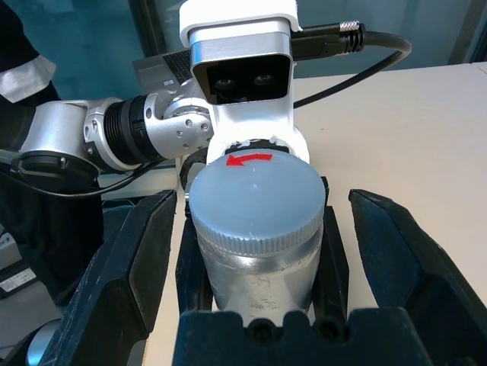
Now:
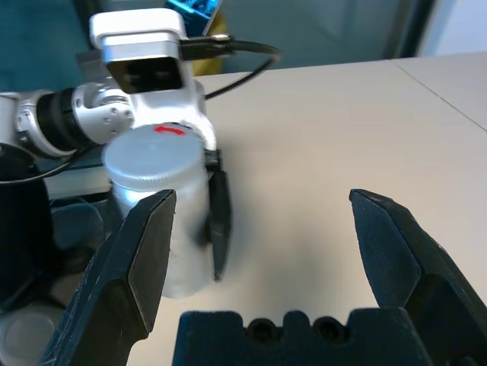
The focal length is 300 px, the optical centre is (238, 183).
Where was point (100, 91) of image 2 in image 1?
[174, 100]
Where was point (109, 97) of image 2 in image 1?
[184, 108]
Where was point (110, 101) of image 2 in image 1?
[184, 111]
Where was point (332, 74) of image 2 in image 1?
[402, 81]
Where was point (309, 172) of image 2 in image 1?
[385, 193]
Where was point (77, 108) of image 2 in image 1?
[146, 119]
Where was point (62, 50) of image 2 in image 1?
[119, 58]
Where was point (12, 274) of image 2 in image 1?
[65, 272]
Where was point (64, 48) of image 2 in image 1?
[121, 55]
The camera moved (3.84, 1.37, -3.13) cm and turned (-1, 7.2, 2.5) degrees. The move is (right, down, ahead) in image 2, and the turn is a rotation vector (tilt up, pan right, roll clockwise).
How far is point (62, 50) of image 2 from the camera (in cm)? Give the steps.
In image 1: (119, 58)
Lens distortion: small
Without the rotation = (119, 58) rotated by (1, -7.2, -2.5) degrees = (66, 50)
Shift in x = 66 − 62 = 4 px, too small to triangulate
Depth by eye ≈ 120.8 cm
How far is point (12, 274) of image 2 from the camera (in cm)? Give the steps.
In image 1: (65, 272)
Lens distortion: small
Without the rotation = (65, 272) rotated by (1, -7.2, -2.5) degrees = (16, 283)
Shift in y = 283 − 274 = 9 px, too small to triangulate
Depth by eye ≈ 88.8 cm
